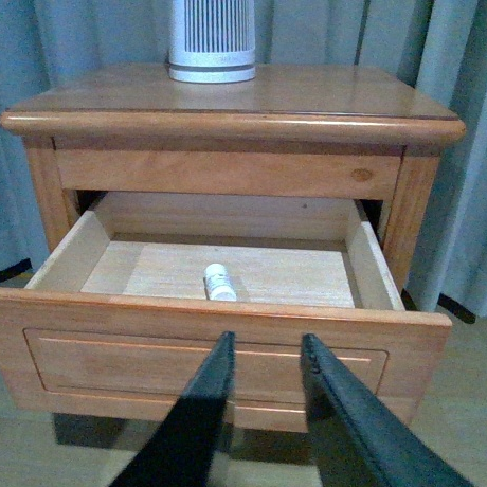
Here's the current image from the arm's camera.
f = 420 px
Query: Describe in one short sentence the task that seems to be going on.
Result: The gripper seems to be working at a wooden drawer, perhaps to pick up or put away the small white item inside.
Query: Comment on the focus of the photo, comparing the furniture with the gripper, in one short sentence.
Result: The furniture is fairly clear, while the dark gripper fingers in the foreground are blurry.
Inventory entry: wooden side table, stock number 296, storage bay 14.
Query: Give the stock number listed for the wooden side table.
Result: 296
Query: Relative to my fingertips, how far to the side is the drawer at [101, 359]? Answer in a sentence.
Result: To be in line with the drawer at [101, 359], the fingertips should slide 11.7 cm to the left.
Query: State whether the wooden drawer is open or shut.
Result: Open
Query: With 9 cm more along my pointing direction, would I still be short of the drawer at [101, 359]? Yes or no?
Result: yes
